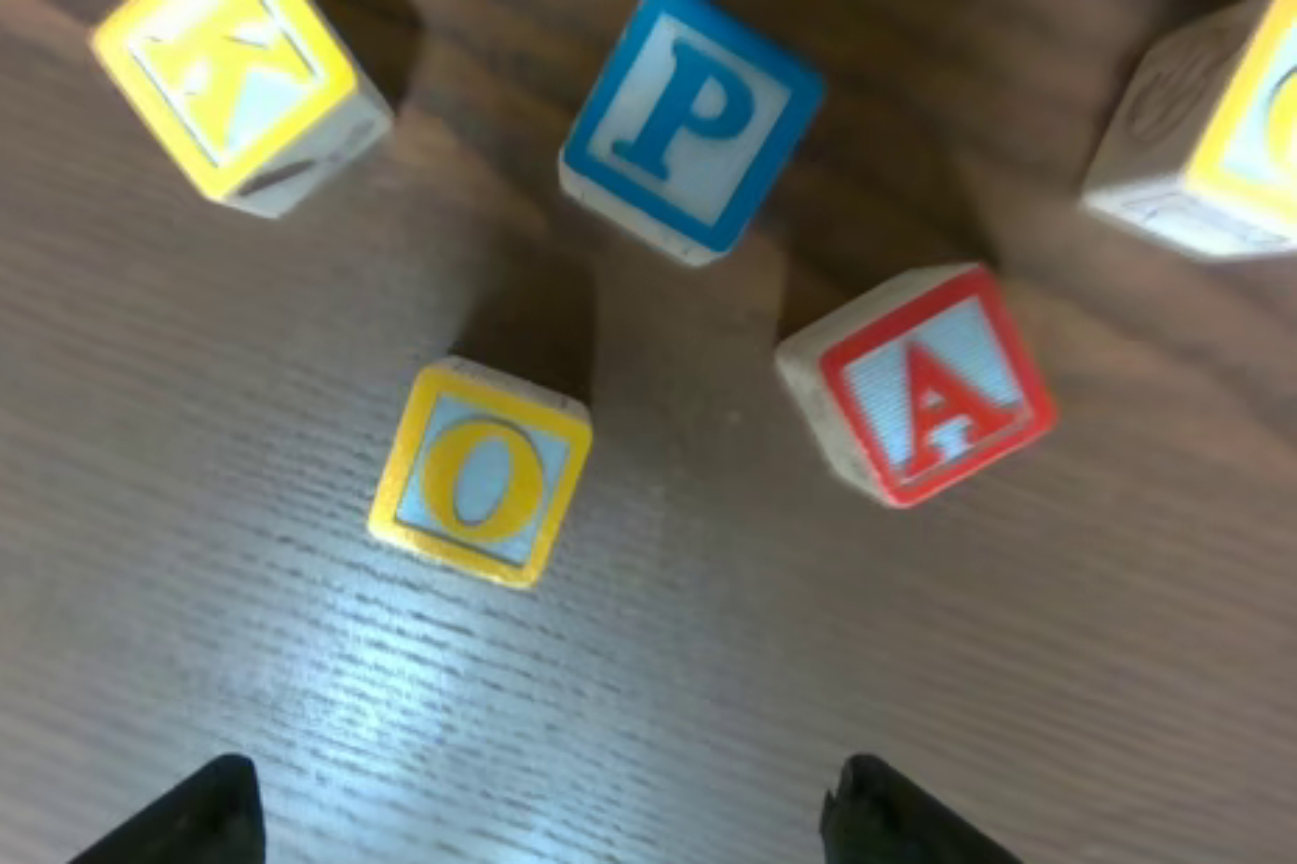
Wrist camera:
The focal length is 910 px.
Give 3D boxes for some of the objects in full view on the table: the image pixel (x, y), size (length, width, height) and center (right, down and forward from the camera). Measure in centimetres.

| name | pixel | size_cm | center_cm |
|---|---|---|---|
| red letter block | [915, 387] | [3.2, 3.2, 3.1] | [4.1, -0.9, 16.3] |

